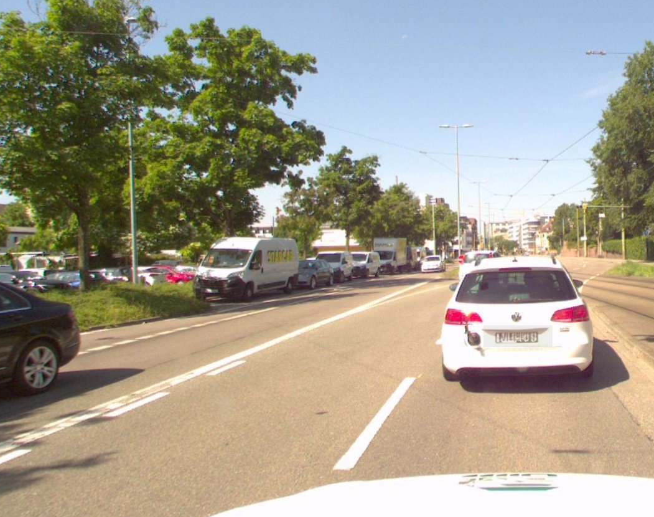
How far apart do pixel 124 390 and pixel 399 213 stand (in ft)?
165

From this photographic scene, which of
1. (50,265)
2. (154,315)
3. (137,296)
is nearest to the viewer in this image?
(154,315)

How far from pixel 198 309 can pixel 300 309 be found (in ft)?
11.9

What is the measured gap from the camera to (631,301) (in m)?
14.8

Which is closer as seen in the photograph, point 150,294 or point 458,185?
point 150,294

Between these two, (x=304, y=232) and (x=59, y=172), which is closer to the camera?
(x=59, y=172)

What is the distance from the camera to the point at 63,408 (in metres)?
7.36

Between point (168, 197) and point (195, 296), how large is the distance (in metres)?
8.30

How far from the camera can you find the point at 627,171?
4658 cm

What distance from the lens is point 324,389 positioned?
7.23m

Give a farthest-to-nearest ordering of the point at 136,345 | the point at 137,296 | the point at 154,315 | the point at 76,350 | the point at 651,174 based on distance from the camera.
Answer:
the point at 651,174, the point at 137,296, the point at 154,315, the point at 136,345, the point at 76,350

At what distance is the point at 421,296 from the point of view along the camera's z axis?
21659 mm

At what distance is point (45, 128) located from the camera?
19551 mm

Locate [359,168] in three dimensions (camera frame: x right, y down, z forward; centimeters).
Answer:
(300, -721, 5009)

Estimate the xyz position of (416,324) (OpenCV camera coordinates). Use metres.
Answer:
(2.01, 1.42, 13.15)

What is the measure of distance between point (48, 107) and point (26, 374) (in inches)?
569

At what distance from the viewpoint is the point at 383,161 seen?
50885 millimetres

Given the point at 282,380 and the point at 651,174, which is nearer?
the point at 282,380

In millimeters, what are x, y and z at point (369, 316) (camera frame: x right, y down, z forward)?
(1181, 1430, 15478)

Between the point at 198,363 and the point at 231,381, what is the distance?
189cm

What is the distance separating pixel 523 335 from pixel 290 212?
33.9m

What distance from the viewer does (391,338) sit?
11.2 meters

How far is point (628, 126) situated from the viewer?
42.6 metres
